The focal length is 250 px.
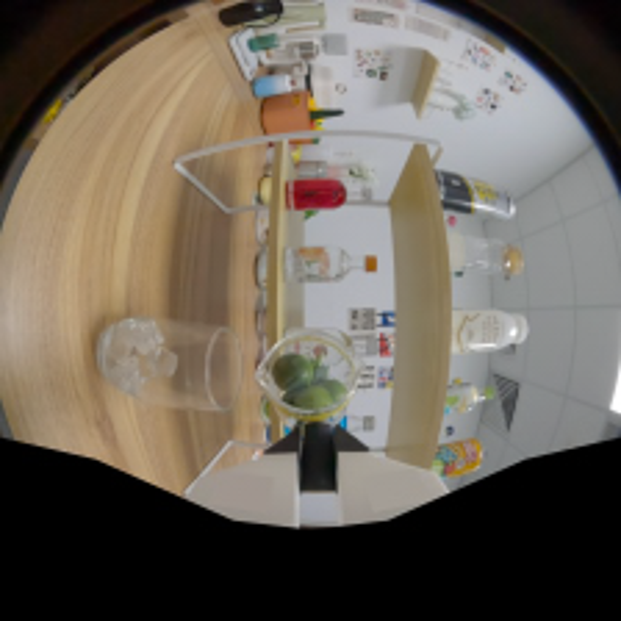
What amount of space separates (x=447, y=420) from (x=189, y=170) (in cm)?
260.0

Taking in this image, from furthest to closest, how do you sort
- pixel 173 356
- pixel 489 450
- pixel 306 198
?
pixel 489 450
pixel 306 198
pixel 173 356

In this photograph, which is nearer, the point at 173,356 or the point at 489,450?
the point at 173,356

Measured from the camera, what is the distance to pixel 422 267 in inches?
10.45

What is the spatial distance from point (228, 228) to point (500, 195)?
0.48 metres

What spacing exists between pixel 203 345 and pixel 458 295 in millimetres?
2314

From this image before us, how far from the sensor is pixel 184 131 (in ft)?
0.79

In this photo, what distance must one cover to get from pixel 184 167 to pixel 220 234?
16.9 centimetres

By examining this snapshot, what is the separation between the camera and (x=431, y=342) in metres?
0.24

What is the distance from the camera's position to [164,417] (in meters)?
0.25

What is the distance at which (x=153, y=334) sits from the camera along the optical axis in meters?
0.14

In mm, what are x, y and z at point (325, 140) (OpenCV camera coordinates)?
(85, -969, 1106)

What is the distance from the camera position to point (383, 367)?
2.01 meters

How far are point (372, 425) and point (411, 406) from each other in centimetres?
8.1

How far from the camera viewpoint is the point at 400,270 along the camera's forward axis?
36.5 cm

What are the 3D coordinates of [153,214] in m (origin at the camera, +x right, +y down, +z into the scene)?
(-0.190, -0.118, 0.231)

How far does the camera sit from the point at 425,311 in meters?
0.26

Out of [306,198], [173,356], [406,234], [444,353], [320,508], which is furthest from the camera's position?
[320,508]

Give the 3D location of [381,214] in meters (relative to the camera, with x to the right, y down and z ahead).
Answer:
(0.641, -0.887, 2.016)

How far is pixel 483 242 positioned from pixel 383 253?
6.205 feet

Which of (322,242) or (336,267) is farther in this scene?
(322,242)

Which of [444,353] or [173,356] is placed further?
[444,353]

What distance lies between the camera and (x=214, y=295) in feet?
1.35
